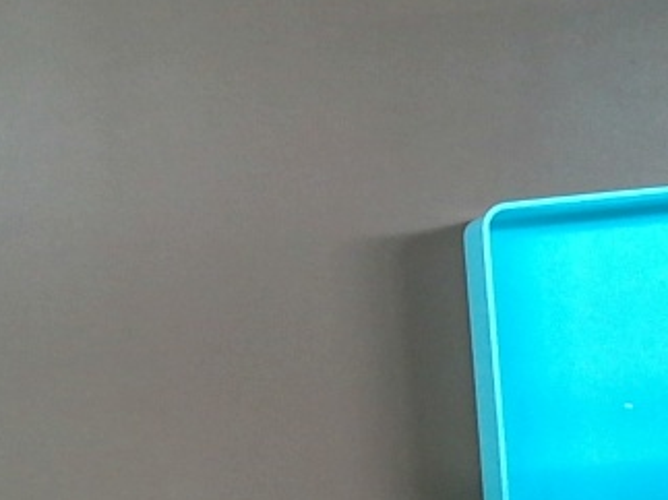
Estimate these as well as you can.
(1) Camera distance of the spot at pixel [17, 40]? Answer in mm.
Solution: 568 millimetres
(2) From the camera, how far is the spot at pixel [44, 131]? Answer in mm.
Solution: 571 millimetres
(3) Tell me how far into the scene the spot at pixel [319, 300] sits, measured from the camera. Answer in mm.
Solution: 583 millimetres
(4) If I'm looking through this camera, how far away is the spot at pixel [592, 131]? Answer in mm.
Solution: 590 millimetres
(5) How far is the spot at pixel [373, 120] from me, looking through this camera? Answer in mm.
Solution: 582 millimetres
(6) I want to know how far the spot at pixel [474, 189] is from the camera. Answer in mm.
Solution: 587 millimetres
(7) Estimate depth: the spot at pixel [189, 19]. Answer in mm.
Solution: 574 millimetres
